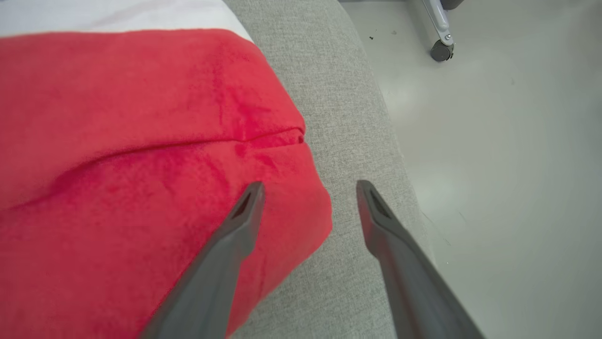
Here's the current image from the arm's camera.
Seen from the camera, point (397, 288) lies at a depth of 0.066 metres.
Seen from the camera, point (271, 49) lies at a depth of 0.155 metres.
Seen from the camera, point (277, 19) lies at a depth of 0.162 metres.
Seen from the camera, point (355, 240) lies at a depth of 0.143 metres.
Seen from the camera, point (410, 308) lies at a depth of 0.058 metres.
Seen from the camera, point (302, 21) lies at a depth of 0.169 metres.
